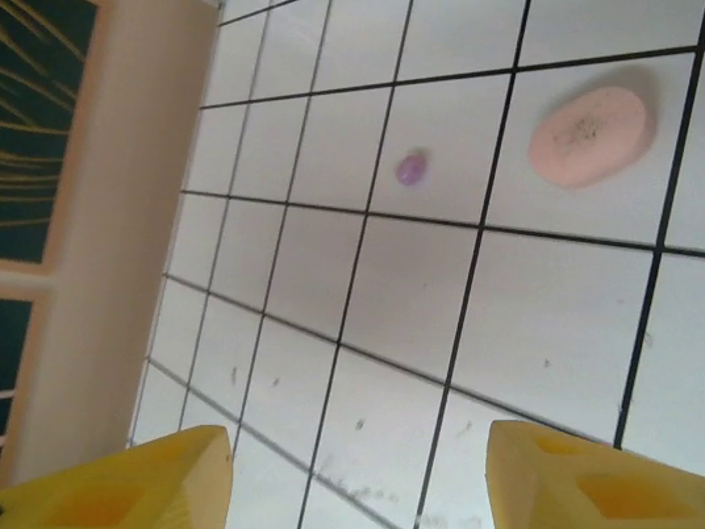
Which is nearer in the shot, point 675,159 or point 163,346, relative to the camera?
point 675,159

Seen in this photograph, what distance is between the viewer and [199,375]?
0.524 m

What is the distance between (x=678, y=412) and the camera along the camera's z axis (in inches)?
9.32

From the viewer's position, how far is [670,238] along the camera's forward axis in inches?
9.80

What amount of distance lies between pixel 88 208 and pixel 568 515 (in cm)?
65.6

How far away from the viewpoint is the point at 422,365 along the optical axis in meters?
0.337

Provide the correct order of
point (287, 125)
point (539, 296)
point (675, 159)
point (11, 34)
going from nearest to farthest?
point (675, 159)
point (539, 296)
point (287, 125)
point (11, 34)

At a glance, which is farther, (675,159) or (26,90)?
(26,90)

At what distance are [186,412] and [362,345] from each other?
255mm

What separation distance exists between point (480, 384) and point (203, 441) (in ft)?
0.820

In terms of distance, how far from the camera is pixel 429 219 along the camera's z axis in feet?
1.150

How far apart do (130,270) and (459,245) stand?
475 millimetres

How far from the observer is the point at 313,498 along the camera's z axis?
388 mm

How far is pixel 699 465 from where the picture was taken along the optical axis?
0.750 ft

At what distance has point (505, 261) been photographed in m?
0.307

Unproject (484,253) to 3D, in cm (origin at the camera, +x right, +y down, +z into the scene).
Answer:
(8.1, -0.7, 31.8)

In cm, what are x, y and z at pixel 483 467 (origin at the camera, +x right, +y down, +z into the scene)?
(7.5, 11.6, 29.9)

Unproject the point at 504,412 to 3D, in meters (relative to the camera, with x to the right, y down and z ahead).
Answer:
(0.086, 0.084, 0.295)

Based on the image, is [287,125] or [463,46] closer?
[463,46]

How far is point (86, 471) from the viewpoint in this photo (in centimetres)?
7.2

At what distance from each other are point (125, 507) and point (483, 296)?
0.267 meters

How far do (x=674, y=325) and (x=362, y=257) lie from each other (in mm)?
207

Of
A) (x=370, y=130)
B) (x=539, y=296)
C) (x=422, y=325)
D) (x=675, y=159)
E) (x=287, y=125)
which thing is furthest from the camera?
(x=287, y=125)
